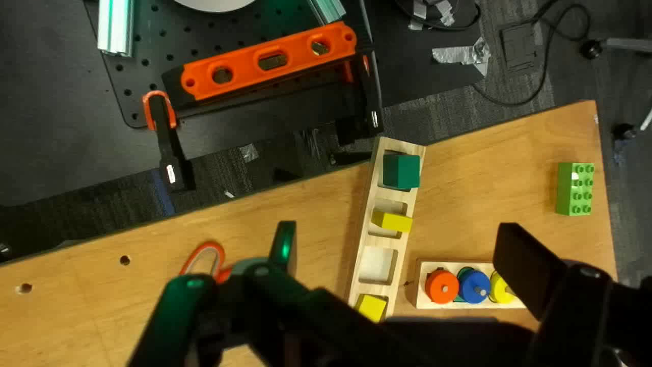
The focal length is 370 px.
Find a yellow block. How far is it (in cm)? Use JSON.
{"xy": [388, 220], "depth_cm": 37.7}
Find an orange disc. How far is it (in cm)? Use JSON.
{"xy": [442, 283], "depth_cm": 40.7}
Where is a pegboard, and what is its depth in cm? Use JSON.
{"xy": [182, 34], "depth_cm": 42.3}
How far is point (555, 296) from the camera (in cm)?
9.6
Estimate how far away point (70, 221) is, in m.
1.065
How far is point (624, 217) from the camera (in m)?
1.529
